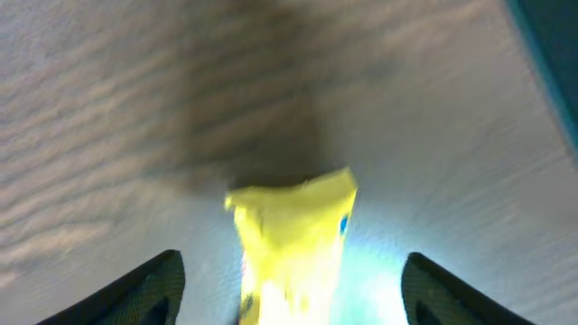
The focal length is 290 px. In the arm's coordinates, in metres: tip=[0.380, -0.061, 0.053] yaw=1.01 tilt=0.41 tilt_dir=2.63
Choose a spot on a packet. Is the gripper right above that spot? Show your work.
Packet: pixel (293, 229)
Where the gripper would land: (291, 232)
Gap right in the image ≈ 0.000 m
Gap up in the image ≈ 0.001 m
Image right, in the arm's axes = (cos(yaw), sin(yaw)) = (cos(1.01), sin(1.01)) = (0.532, 0.847)
Image up, in the arm's axes = (-sin(yaw), cos(yaw)) = (-0.847, 0.532)
Move = gap right × image right + gap up × image up = 0.000 × (0.532, 0.847) + 0.001 × (-0.847, 0.532) = (-0.001, 0.001) m
Goal = tip + move = (0.380, -0.061) + (-0.001, 0.001) = (0.379, -0.060) m
Length of the move = √((-0.001)² + 0.001²) = 0.001 m
Lined up (within 0.02 m)? 0.001 < 0.02, so yes
